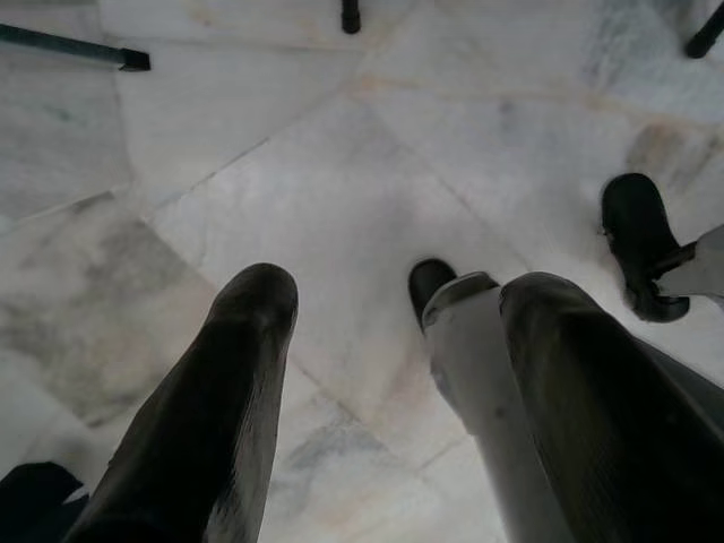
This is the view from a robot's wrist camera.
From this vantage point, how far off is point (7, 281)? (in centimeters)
62.6 centimeters
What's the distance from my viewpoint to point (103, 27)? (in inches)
22.2 inches
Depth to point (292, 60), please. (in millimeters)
567 millimeters
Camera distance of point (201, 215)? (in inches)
23.6 inches
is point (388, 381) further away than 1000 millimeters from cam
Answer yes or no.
No
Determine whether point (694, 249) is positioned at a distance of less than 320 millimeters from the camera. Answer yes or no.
No
